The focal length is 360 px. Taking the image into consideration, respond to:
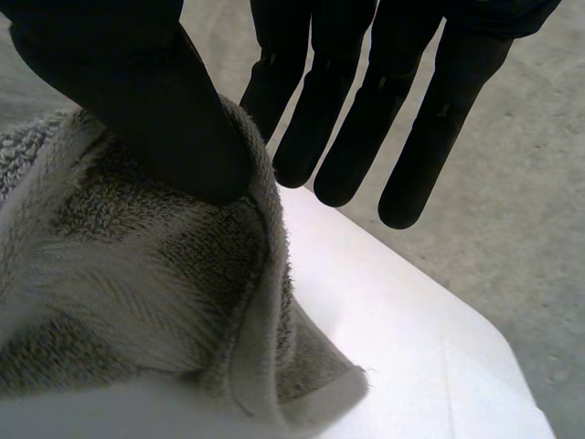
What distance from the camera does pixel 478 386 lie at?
0.342 m

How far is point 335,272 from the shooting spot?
377mm

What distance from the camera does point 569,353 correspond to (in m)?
0.512

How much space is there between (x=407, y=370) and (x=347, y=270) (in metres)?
0.123

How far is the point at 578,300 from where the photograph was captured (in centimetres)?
49.2

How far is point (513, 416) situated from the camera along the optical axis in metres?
0.333

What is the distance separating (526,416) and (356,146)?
0.365 metres

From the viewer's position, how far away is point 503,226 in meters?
0.498

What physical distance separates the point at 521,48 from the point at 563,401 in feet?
1.658

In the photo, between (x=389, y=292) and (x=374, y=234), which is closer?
(x=389, y=292)

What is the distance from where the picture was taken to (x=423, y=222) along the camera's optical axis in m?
0.531

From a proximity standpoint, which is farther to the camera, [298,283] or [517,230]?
[517,230]

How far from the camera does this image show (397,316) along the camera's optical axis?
366mm

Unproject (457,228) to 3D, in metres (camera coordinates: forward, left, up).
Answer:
(0.518, -0.243, -0.017)

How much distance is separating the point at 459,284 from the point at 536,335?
128mm

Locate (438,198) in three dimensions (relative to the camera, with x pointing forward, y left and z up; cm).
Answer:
(51.6, -21.4, 2.7)
